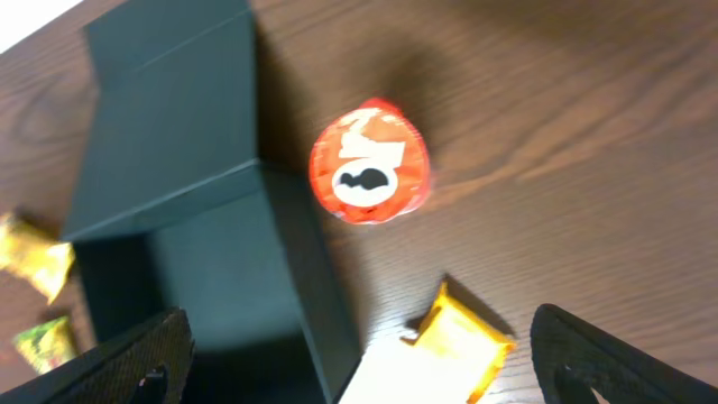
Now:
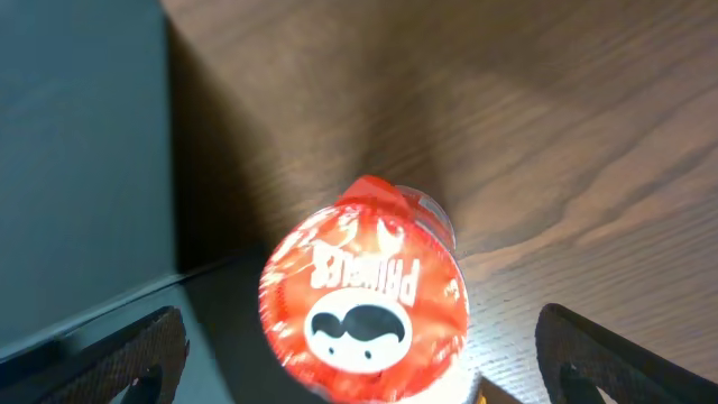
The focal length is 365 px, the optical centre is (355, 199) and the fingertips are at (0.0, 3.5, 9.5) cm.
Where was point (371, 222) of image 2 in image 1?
[378, 120]
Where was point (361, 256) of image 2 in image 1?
[370, 139]
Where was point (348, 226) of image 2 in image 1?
[364, 122]
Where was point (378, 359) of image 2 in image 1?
[374, 199]
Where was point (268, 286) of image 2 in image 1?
[317, 155]
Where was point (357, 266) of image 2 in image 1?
[367, 145]
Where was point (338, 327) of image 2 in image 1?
[353, 181]
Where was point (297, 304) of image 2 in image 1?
[331, 167]
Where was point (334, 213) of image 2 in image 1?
[357, 115]
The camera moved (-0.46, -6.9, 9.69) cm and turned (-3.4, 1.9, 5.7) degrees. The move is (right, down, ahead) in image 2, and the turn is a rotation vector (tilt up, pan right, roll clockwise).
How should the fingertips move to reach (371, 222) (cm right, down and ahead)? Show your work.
In image 1: (378, 120)
Lens distortion: small
With the camera's turn undone = (378, 120) rotated by (3.4, -1.9, -5.7) degrees = (357, 96)
Shift in y = 96 − 222 = -126 px
Pixels from centre = 96 − 199 = -103 px
Depth = (focal length × move down − pixels from centre × move ahead) / shift = (365 × (-6.9) − (-103) × 9.69) / (-126) = (-2518.5 − (-998.07)) / (-126) = -1520.43 / (-126) = 12.1 cm
Right of the camera = (x − centre x) × depth / focal length = (371 − 355) × 12.1 / 365 = 0.5 cm
Down from the camera = (y − centre y) × depth / focal length = (222 − 199) × 12.1 / 365 = 0.8 cm
From the fingertips = (right, down, depth) − fingertips = (0.5, 0.8, 12.1) − (0.0, 3.5, 9.5) = (0.5, -2.7, 2.6) cm
Between the fingers? no
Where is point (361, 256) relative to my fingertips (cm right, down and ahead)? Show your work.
In image 1: (370, 139)
Lens distortion: small
With the camera's turn undone = (370, 139) rotated by (3.4, -1.9, -5.7) degrees = (351, 116)
Shift in y = 116 − 256 = -140 px
Pixels from centre = 116 − 199 = -83 px
Depth = (focal length × move down − pixels from centre × move ahead) / shift = (365 × (-6.9) − (-83) × 9.69) / (-140) = (-2518.5 − (-804.27)) / (-140) = -1714.23 / (-140) = 12.2 cm
Right of the camera = (x − centre x) × depth / focal length = (361 − 355) × 12.2 / 365 = 0.2 cm
Down from the camera = (y − centre y) × depth / focal length = (256 − 199) × 12.2 / 365 = 1.9 cm
From the fingertips = (right, down, depth) − fingertips = (0.2, 1.9, 12.2) − (0.0, 3.5, 9.5) = (0.2, -1.6, 2.7) cm
Between the fingers? no
